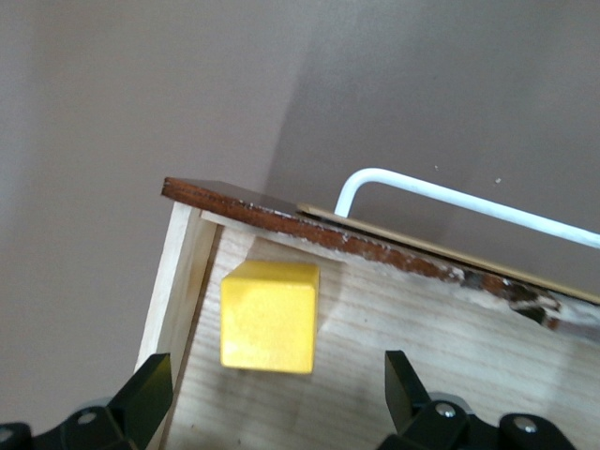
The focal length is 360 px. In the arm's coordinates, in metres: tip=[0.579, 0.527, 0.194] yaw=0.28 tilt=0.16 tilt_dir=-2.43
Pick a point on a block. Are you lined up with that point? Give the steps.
Block: at (268, 316)
Going straight down, the gripper lands at: (288, 331)
Error right in the image ≈ -0.010 m
Error up in the image ≈ 0.008 m
Image right, in the arm's axes = (cos(yaw), sin(yaw)) = (cos(0.28), sin(0.28)) = (0.961, 0.276)
Image up, in the arm's axes = (-sin(yaw), cos(yaw)) = (-0.276, 0.961)
Move = error right × image right + error up × image up = -0.010 × (0.961, 0.276) + 0.008 × (-0.276, 0.961) = (-0.012, 0.005) m
New position = tip + move = (0.579, 0.527) + (-0.012, 0.005) = (0.567, 0.532) m
Length of the move = √((-0.012)² + 0.005²) = 0.013 m
Lined up (within 0.02 m)? 0.013 < 0.02, so yes
